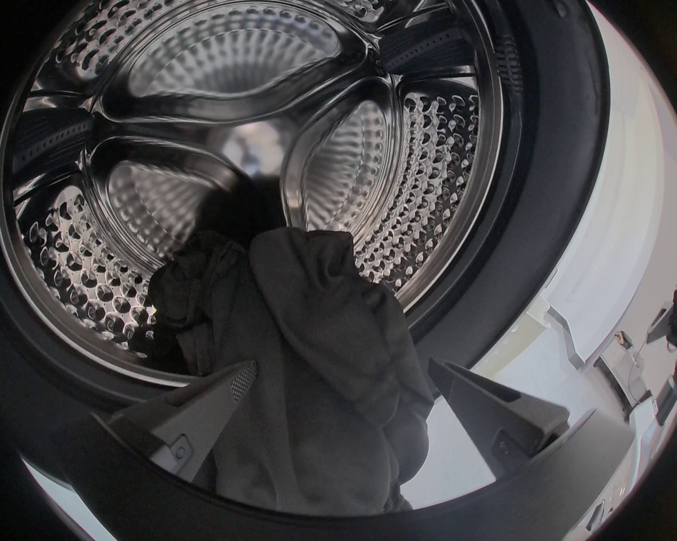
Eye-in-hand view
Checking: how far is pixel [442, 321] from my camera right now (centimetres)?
13.3 centimetres

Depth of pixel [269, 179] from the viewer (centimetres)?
21.8 centimetres

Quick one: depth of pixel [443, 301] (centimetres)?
13.8 centimetres

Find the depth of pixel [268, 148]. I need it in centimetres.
19.5 centimetres

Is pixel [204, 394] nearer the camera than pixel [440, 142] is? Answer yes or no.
Yes

